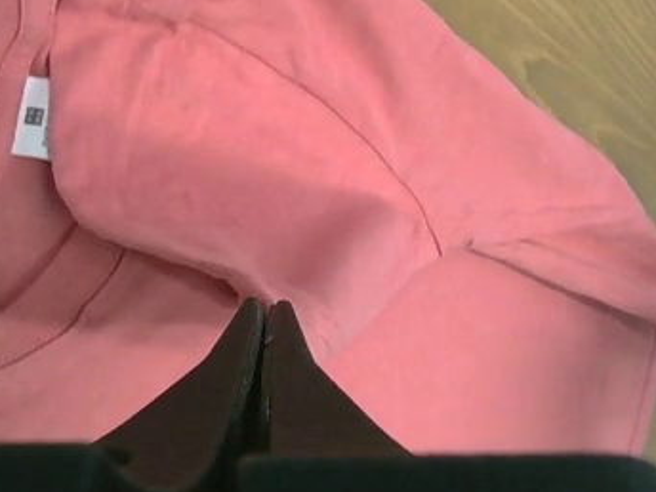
whats closer to the camera pixel <330, 487> or pixel <481, 260>
The nearer one is pixel <330, 487>.

What's the z-distance of pixel <426, 407> from the camera? Report lengths in cm.
About 41.3 cm from the camera.

For this image, determine the depth of pixel <287, 29>. Report lengths in cm.
About 29.0 cm.

Would you say pixel <159, 90> sits under 60 cm away from the camera? Reply YES or NO.
YES

which of pixel <63, 426> and pixel <185, 470> does the camera see from farther away
Pixel <63, 426> is further.

